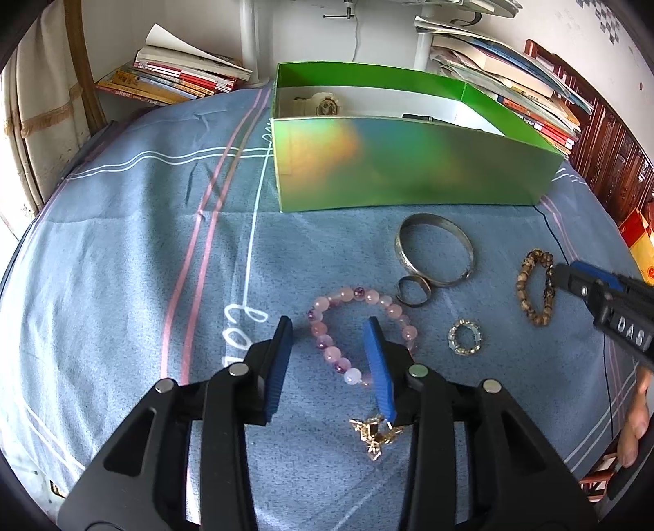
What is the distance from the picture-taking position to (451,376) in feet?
0.376

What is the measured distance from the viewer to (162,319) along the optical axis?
0.125 meters

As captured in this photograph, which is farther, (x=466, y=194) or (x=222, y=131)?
(x=222, y=131)

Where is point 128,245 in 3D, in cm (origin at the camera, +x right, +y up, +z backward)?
(-16.1, 1.1, -15.7)

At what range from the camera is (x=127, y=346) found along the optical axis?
0.368 ft

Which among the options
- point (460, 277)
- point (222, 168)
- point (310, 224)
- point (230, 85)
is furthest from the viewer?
point (230, 85)

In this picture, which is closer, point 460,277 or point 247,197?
point 460,277

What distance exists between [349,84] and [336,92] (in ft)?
0.068

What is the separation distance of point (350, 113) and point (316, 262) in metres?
0.244

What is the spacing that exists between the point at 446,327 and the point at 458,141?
0.122 m

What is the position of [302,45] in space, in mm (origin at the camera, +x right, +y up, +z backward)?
(-53, 464, -394)

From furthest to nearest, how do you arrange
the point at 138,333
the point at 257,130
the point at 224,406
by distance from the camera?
the point at 257,130 > the point at 138,333 > the point at 224,406

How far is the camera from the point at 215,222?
17.3 centimetres

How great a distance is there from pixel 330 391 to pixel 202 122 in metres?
0.356

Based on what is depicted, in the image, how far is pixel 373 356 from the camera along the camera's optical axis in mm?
95

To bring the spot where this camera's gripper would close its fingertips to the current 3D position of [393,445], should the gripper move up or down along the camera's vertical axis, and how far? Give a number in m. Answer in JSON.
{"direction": "down", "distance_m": 0.055}

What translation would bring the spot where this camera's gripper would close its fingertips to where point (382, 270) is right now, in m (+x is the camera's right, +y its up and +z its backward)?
(0.035, 0.028, -0.024)

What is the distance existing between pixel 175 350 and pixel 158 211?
0.414ft

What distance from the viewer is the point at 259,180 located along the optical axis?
0.204 metres

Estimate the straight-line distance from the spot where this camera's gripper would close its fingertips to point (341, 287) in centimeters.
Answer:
2.5

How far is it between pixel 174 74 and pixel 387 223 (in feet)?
1.464

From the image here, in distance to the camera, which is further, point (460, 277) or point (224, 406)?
point (460, 277)

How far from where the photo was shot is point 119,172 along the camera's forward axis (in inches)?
8.74

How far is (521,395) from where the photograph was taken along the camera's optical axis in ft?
0.335

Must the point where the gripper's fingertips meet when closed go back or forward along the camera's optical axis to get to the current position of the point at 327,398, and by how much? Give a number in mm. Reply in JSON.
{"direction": "back", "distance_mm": 21}

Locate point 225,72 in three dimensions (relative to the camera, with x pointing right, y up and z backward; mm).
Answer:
(-175, 324, -318)

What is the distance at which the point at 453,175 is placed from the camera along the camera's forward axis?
165mm
